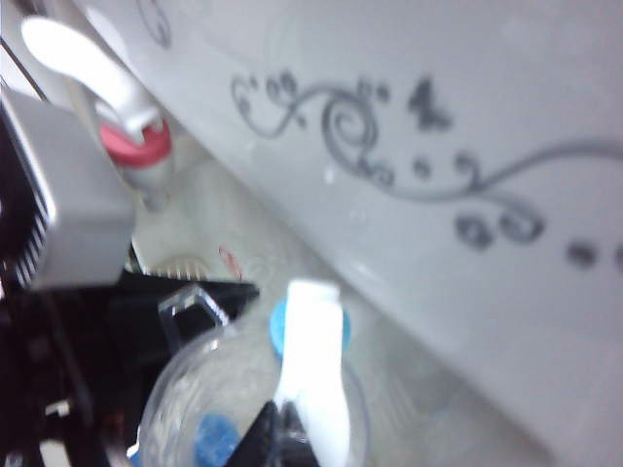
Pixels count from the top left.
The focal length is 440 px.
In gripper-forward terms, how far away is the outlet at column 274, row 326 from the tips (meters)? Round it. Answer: 0.03 m more.
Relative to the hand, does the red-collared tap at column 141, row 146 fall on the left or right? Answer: Left!
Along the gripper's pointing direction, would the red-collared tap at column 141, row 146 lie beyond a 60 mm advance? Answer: yes
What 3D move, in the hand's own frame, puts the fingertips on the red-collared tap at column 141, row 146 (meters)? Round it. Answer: Shift 0.06 m to the left, 0.02 m up and 0.10 m forward.
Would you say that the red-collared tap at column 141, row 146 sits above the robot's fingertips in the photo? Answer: Yes.
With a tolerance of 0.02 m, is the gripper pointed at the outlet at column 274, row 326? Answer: yes
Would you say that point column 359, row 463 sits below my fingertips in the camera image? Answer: Yes.
